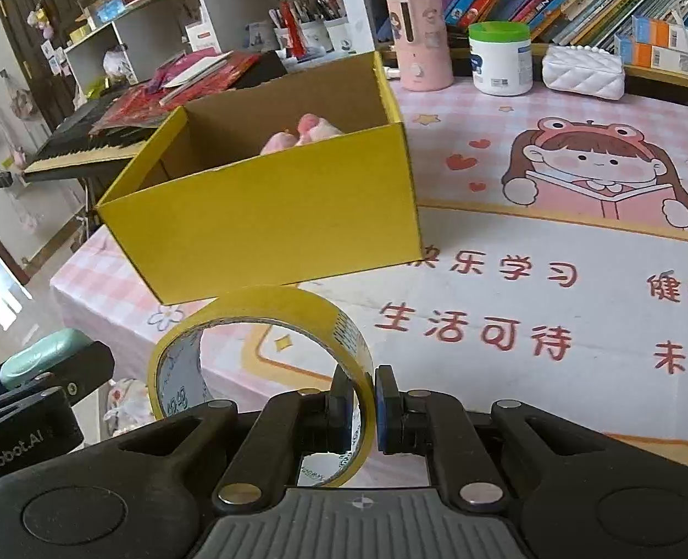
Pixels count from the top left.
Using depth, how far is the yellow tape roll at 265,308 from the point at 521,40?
They're about 530 mm apart.
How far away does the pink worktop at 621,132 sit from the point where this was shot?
Roughly 393 mm from the viewpoint.
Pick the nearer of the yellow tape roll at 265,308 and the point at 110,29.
Looks like the yellow tape roll at 265,308.
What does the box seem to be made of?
Cardboard
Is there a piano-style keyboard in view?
Yes, there is a keyboard on the left in the background.
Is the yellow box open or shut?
The yellow box is open at the top.
